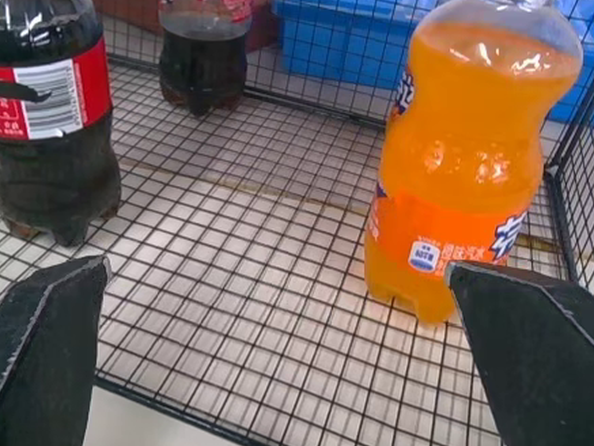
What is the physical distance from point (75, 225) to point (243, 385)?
119 mm

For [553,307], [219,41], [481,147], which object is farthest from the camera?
[219,41]

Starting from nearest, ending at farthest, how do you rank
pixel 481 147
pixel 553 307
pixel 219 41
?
1. pixel 553 307
2. pixel 481 147
3. pixel 219 41

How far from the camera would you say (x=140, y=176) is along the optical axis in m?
0.34

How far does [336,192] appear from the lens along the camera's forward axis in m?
0.35

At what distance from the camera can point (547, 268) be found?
31.4 cm

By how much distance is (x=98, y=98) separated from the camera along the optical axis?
0.24 metres

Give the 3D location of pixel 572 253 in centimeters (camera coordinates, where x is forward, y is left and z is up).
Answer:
(31.8, -15.5, -1.7)

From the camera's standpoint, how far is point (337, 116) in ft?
1.43

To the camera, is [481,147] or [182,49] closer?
[481,147]

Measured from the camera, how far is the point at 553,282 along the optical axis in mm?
84

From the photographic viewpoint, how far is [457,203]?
0.722 ft

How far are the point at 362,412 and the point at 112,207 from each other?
16.9cm

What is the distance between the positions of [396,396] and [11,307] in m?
0.19

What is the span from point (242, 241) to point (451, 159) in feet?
0.43

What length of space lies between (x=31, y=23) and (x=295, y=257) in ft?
0.56

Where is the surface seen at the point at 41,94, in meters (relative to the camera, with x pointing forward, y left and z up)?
(0.219, 0.110, 0.056)

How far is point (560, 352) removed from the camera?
76 mm

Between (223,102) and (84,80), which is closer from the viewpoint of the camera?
(84,80)

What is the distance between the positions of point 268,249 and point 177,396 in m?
0.10

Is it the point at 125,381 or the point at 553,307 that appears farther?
the point at 125,381

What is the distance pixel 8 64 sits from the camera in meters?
0.21

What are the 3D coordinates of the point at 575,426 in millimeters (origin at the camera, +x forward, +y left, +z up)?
(73, -36, -26)
